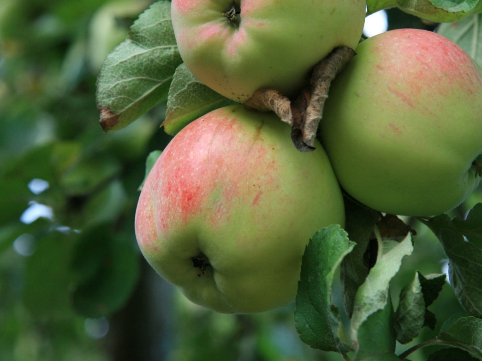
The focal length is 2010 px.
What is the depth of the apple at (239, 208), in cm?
69.7
